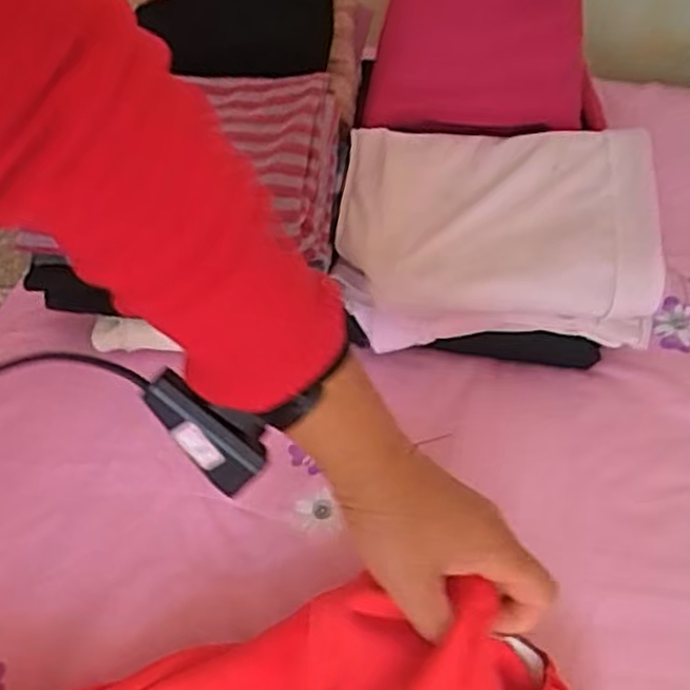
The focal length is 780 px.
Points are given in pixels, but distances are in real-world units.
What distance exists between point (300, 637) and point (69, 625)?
6.43 inches

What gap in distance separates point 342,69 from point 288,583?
0.457 meters

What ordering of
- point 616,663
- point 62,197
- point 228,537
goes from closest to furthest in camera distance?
point 62,197
point 616,663
point 228,537

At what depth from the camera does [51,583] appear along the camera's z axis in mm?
522

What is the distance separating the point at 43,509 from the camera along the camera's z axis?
1.830ft

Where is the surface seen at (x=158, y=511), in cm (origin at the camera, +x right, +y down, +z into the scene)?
(-13.3, 11.9, 55.3)

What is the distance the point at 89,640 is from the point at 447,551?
0.874 feet

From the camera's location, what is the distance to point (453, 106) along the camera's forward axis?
2.221 feet

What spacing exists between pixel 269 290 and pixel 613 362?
1.325ft

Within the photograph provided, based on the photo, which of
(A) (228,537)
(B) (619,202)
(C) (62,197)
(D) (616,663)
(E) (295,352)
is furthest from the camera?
(B) (619,202)

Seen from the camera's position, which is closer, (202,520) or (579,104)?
(202,520)

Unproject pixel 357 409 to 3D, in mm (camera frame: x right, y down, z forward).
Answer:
(6, 31, 362)

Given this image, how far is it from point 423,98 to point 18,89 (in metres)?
0.470

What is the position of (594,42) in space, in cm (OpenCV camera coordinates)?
(35.8, -43.2, 113.8)

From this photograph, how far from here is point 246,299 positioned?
32.0 cm

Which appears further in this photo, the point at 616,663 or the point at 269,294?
the point at 616,663

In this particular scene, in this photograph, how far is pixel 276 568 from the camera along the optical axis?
532 millimetres

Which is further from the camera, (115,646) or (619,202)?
(619,202)

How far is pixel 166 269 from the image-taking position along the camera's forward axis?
31.6cm

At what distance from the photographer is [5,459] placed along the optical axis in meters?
0.583

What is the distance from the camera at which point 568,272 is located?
23.02 inches

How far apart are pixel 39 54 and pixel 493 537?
281mm

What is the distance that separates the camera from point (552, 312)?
23.22 inches
